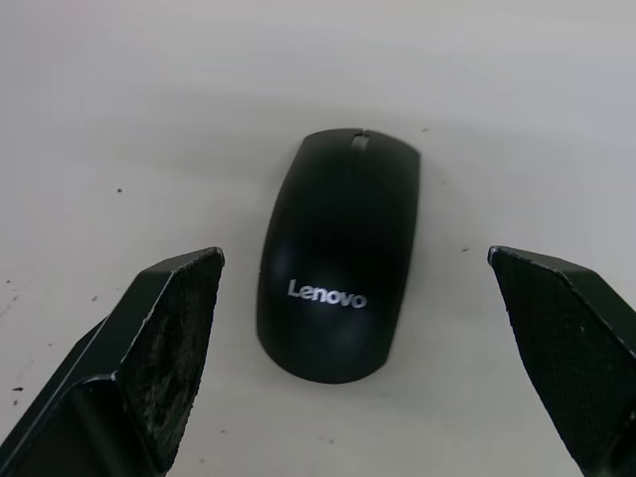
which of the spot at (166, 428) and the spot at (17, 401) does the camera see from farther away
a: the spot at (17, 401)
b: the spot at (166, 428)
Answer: a
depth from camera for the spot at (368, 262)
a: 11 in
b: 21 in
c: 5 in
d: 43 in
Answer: c
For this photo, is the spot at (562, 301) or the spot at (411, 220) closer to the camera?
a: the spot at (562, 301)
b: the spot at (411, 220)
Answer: a
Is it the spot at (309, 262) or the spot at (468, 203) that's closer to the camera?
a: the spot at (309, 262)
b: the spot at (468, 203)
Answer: a
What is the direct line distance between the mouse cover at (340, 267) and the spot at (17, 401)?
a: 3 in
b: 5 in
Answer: b
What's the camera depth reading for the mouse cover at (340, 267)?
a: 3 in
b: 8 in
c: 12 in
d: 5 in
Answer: d
